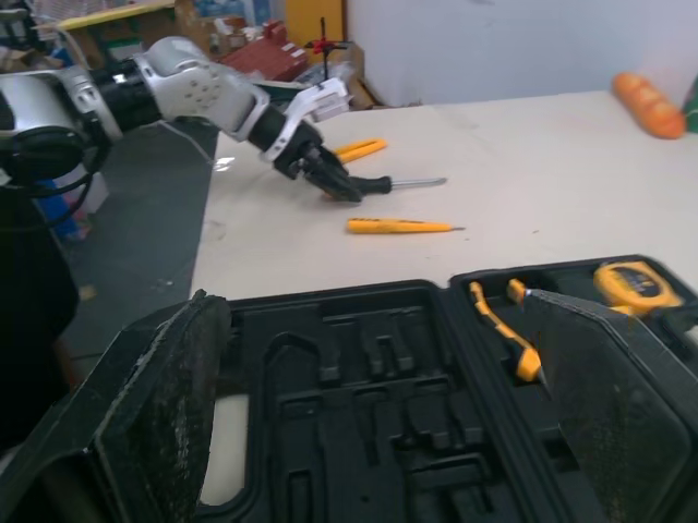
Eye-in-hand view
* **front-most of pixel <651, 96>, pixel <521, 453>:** pixel <521, 453>
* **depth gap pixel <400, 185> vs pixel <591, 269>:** 17.5 cm
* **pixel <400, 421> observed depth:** 27.0 cm
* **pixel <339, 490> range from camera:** 23.5 cm
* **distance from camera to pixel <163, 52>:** 38.8 cm
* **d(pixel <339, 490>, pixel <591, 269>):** 28.1 cm
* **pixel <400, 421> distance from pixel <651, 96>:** 73.2 cm
